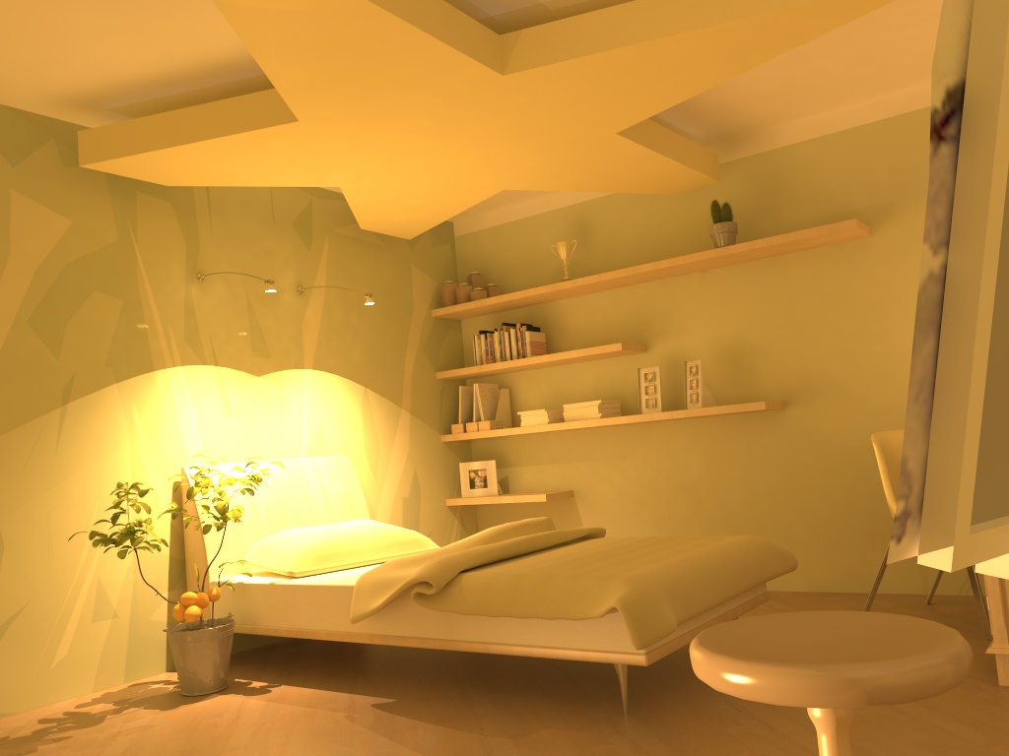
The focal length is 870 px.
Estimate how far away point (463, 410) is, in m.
5.524
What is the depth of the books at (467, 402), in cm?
555.6
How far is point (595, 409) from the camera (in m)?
5.016
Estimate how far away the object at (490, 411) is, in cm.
543.9
